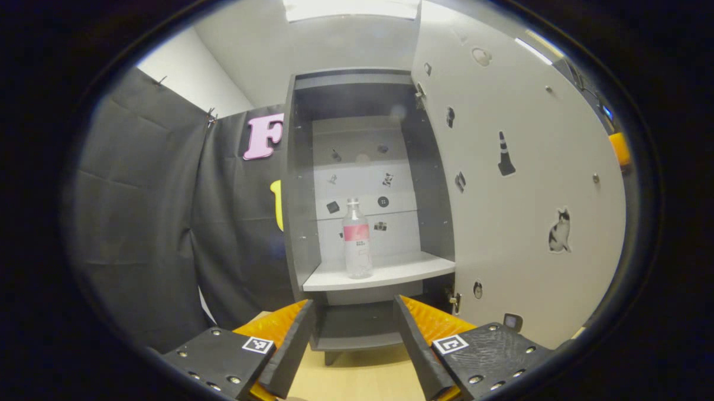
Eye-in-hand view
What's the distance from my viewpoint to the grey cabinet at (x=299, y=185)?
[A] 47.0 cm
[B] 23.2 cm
[A]
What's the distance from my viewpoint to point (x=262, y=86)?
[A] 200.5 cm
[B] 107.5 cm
[A]
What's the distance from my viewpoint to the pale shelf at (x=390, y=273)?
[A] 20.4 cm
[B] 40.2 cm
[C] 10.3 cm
[B]
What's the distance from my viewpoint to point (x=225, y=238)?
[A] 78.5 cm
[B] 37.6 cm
[A]
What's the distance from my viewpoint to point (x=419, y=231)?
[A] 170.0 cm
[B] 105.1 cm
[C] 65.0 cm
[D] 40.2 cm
[C]
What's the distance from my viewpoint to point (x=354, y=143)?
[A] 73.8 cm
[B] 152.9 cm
[A]
